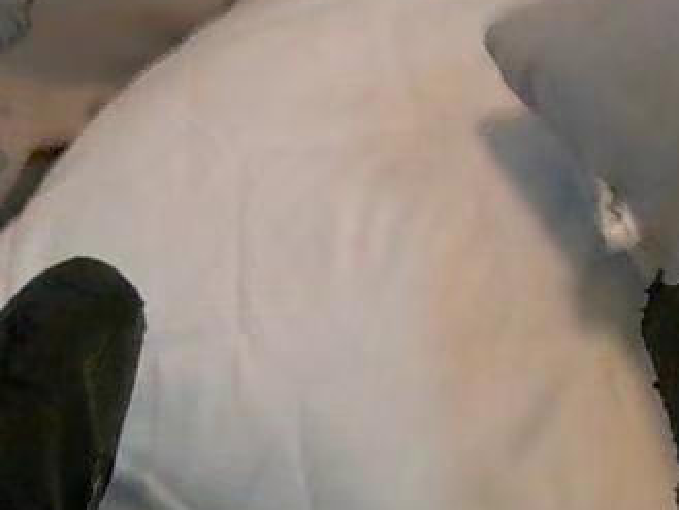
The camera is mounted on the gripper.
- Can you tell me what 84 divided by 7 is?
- 84 divided by 7 is 12.
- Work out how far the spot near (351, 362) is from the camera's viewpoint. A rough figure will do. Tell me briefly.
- Looks like 0.31 m.
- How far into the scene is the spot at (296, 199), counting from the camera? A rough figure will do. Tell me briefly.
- Roughly 0.36 m.
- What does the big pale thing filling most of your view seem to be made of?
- Fabric
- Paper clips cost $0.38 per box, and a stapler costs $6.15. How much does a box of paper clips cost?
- A box of paper clips costs $0.38.
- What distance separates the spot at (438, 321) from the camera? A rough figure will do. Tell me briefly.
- Maybe 0.31 m.
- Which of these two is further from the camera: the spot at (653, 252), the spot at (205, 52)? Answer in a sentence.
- I think the spot at (205, 52).
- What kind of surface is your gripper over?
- It is over a large, pale, softly wrinkled surface that looks like cloth.
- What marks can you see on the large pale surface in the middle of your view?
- It has faint creases and wrinkles running across it.
